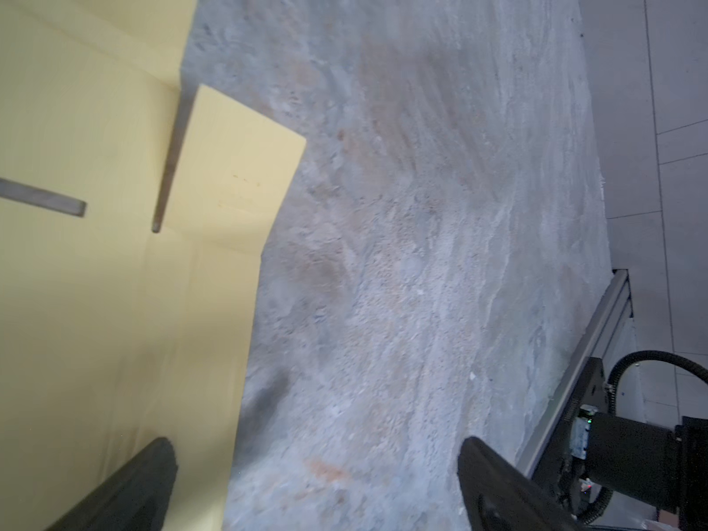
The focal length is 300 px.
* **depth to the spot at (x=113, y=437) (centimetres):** 7.9
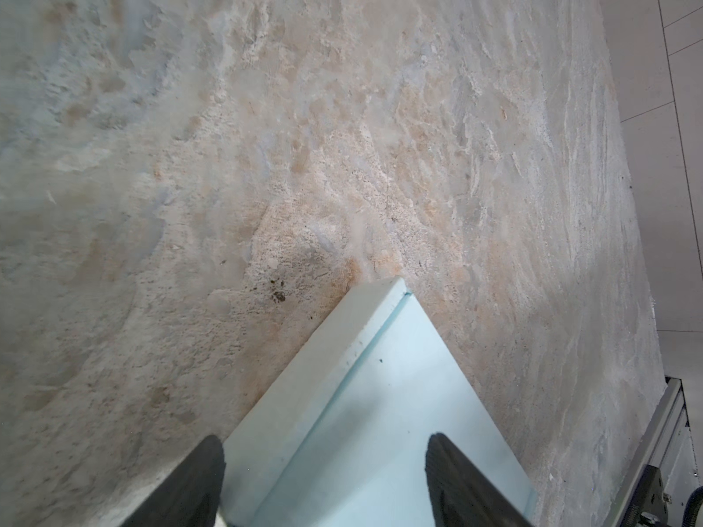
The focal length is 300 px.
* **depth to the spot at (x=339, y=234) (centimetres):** 16.4
